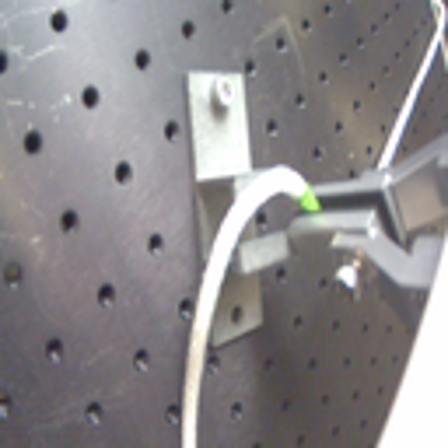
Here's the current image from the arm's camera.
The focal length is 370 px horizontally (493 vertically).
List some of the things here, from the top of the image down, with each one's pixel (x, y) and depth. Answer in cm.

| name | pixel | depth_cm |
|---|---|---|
| silver metal screw | [222, 89] | 15.2 |
| silver metal bracket | [218, 110] | 15.6 |

